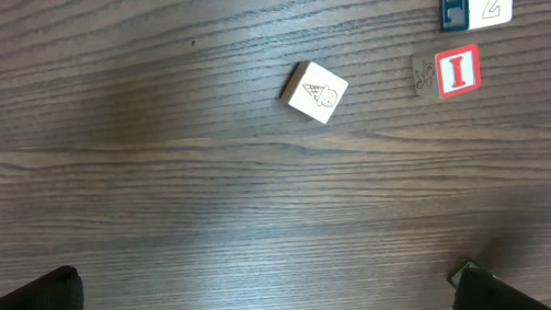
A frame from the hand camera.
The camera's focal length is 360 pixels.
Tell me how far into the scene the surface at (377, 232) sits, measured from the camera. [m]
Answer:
0.295 m
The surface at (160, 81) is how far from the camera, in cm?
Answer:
24.0 cm
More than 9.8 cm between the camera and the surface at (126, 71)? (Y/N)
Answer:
Y
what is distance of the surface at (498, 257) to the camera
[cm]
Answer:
32.2 cm
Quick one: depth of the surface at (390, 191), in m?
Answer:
0.288 m
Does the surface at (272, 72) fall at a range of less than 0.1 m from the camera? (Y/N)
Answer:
N
